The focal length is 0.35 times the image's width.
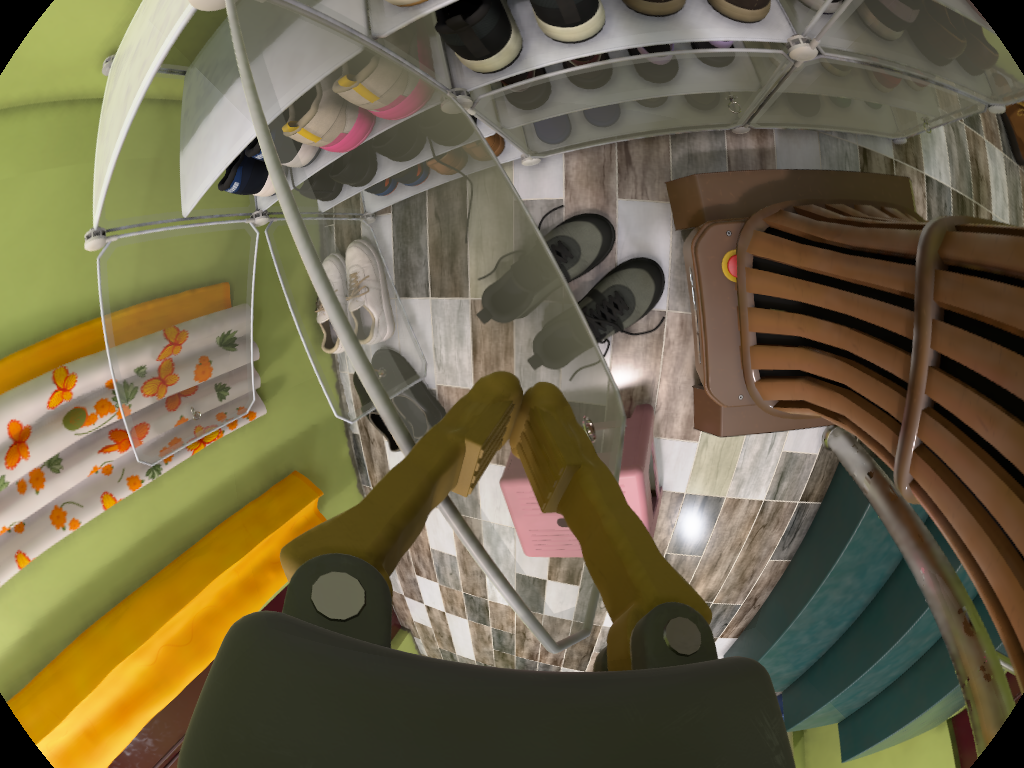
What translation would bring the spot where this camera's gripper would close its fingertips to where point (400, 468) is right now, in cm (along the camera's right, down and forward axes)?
(-2.7, 1.1, -5.6)

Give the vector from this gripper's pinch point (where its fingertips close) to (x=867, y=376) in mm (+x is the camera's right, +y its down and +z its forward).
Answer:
(358, -17, 102)

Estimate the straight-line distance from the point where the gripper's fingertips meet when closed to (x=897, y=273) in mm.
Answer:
346

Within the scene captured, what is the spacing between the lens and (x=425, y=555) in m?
1.187

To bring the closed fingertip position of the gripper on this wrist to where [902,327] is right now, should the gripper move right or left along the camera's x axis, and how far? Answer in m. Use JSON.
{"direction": "right", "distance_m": 0.332}

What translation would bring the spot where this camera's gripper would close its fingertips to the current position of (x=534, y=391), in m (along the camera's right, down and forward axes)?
(0.006, -0.006, -0.015)

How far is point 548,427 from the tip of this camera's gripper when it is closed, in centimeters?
2.8

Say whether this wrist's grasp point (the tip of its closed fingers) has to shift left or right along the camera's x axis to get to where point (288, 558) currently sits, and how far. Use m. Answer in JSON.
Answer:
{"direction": "left", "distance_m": 0.042}

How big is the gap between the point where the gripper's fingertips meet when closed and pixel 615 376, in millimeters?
648

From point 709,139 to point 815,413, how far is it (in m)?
0.533

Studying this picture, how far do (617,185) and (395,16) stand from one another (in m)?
0.533

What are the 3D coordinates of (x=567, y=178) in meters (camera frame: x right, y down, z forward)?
(0.111, -0.411, 0.635)

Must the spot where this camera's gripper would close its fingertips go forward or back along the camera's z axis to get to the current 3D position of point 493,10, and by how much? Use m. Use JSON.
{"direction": "forward", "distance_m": 0.082}

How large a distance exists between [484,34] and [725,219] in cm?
39.9

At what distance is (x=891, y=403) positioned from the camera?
199mm

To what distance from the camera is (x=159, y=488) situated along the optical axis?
1.548 feet

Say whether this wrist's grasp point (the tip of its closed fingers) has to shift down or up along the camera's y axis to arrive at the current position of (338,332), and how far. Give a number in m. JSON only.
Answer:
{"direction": "up", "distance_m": 0.024}

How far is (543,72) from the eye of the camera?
0.398 meters

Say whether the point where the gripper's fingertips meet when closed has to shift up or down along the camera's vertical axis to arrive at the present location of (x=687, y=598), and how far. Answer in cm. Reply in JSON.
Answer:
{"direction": "down", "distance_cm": 3.9}

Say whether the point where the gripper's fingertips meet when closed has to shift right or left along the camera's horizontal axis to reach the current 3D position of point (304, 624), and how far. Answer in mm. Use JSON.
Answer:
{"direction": "left", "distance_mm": 28}
